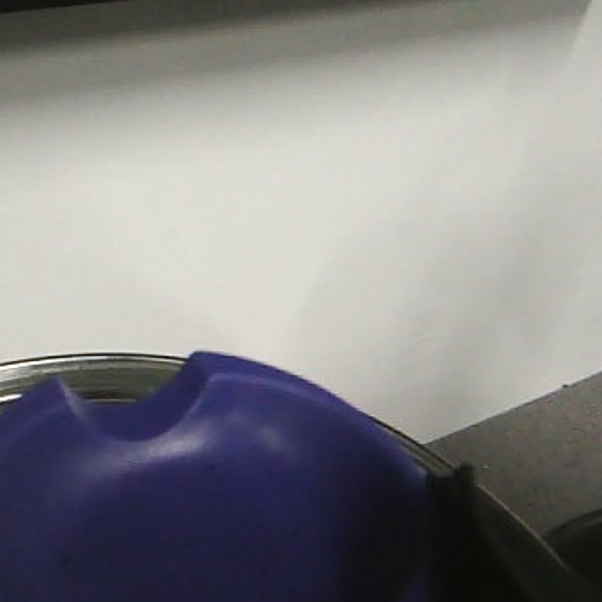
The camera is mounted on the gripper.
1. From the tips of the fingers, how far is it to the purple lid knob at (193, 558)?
14 mm
